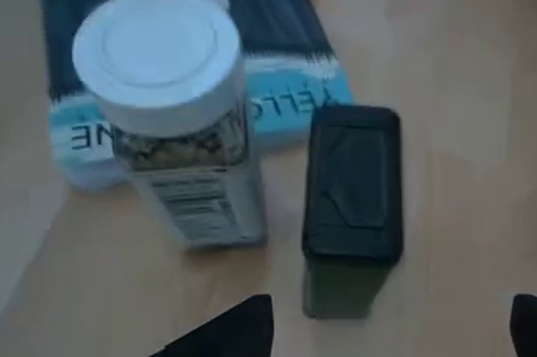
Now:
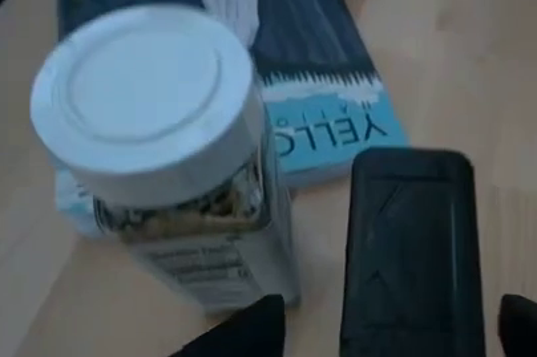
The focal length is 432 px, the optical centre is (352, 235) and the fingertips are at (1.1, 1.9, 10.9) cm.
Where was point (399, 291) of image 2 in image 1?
[343, 204]
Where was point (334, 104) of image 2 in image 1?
[297, 78]
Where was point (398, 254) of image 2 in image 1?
[343, 179]
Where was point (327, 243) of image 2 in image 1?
[288, 197]
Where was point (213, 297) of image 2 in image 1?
[197, 232]
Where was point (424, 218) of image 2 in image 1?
[363, 155]
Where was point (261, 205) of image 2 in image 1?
[242, 144]
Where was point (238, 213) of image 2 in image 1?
[225, 148]
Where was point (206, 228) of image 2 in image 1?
[199, 161]
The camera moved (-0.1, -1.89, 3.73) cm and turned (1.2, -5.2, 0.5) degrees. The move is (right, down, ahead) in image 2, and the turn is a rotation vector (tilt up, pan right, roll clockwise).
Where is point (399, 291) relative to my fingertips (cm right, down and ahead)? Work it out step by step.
Same point in image 1: (343, 204)
Lens distortion: small
With the camera's turn undone = (343, 204) rotated by (-1.2, 5.2, -0.5) degrees = (382, 213)
Parallax in y = 213 − 291 = -78 px
Pixels from centre = 213 − 235 = -22 px
Depth = (focal length × move down − pixels from centre × move ahead) / parallax = (432 × (-1.89) − (-22) × 3.73) / (-78) = (-816.48 − (-82.06)) / (-78) = -734.42 / (-78) = 9.4 cm
Right of the camera = (x − centre x) × depth / focal length = (399 − 352) × 9.4 / 432 = 1.0 cm
Down from the camera = (y − centre y) × depth / focal length = (291 − 235) × 9.4 / 432 = 1.2 cm
Offset = (right, down, depth) − fingertips = (1.0, 1.2, 9.4) − (1.1, 1.9, 10.9) = (-0.1, -0.7, -1.5) cm
Would closing now pinch that exact spot? maybe
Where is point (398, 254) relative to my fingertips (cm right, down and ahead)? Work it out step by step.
Same point in image 1: (343, 179)
Lens distortion: small
With the camera's turn undone = (343, 179) rotated by (-1.2, 5.2, -0.5) degrees = (382, 188)
Parallax in y = 188 − 254 = -66 px
Pixels from centre = 188 − 235 = -47 px
Depth = (focal length × move down − pixels from centre × move ahead) / parallax = (432 × (-1.89) − (-47) × 3.73) / (-66) = (-816.48 − (-175.31)) / (-66) = -641.17 / (-66) = 9.7 cm
Right of the camera = (x − centre x) × depth / focal length = (398 − 352) × 9.7 / 432 = 1.0 cm
Down from the camera = (y − centre y) × depth / focal length = (254 − 235) × 9.7 / 432 = 0.4 cm
Offset = (right, down, depth) − fingertips = (1.0, 0.4, 9.7) − (1.1, 1.9, 10.9) = (-0.1, -1.5, -1.2) cm
Would closing now pinch that exact spot? maybe
